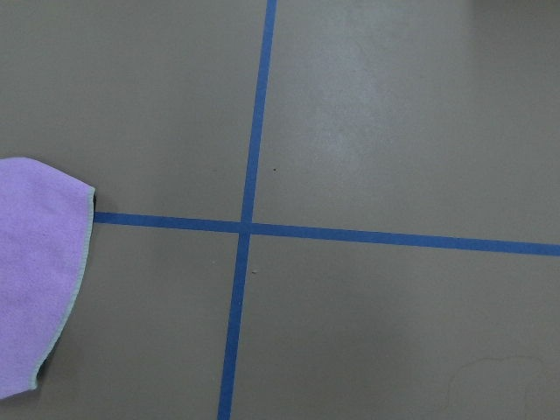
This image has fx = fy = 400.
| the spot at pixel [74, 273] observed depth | 13.4 inches |
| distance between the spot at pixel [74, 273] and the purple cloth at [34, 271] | 1.2 inches |
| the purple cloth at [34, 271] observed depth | 13.1 inches |
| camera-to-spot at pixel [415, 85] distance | 15.4 inches |
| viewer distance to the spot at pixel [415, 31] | 16.1 inches |
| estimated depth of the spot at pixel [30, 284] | 13.0 inches |
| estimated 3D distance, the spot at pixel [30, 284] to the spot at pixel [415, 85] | 15.2 inches |
